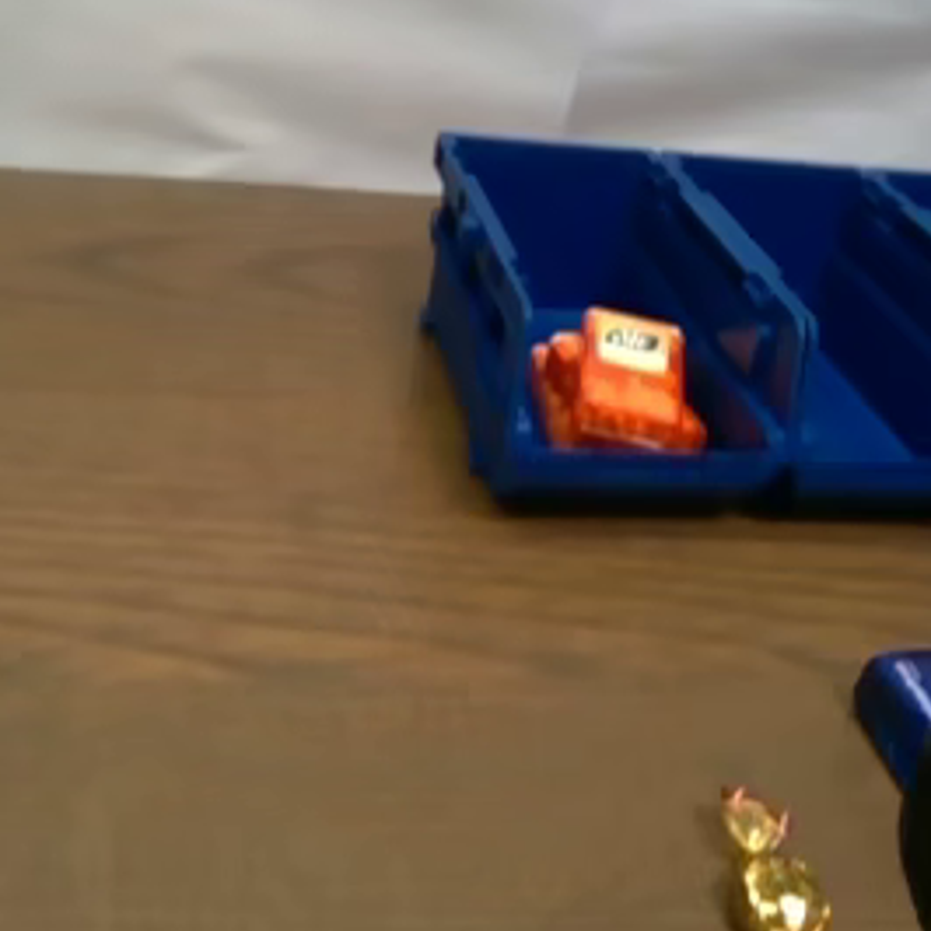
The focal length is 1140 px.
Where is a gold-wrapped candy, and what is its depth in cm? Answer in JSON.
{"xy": [782, 911], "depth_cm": 26.8}
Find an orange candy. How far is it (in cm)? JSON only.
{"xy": [603, 369], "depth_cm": 39.8}
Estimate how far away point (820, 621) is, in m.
0.37
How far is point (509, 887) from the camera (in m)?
0.28
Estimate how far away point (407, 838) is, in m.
0.29
